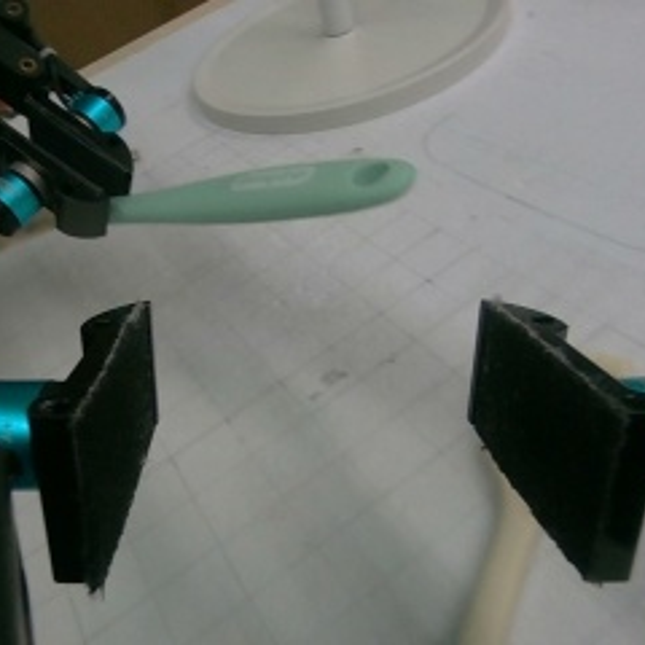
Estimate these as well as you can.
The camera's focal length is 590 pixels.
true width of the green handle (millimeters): 11
